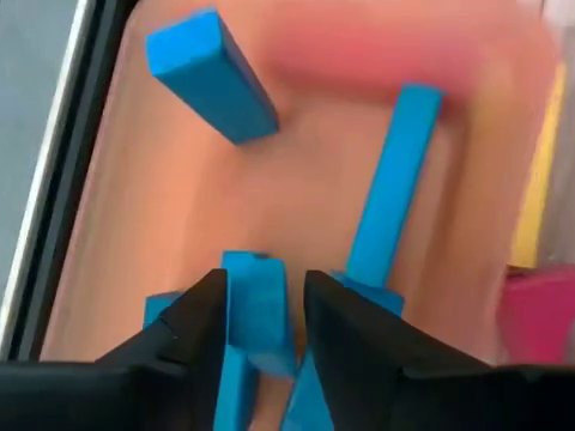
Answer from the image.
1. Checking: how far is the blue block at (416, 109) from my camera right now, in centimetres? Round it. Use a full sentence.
The distance from the camera to the blue block at (416, 109) is 13 centimetres.
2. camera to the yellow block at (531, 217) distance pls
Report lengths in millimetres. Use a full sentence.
The yellow block at (531, 217) is at a depth of 134 millimetres.
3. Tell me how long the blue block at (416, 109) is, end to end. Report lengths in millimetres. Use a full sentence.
Based on the photo, the length of the blue block at (416, 109) is estimated at 72 millimetres.
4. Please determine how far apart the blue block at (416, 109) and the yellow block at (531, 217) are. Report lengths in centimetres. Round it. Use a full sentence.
The direct distance between the blue block at (416, 109) and the yellow block at (531, 217) works out to 6 centimetres.
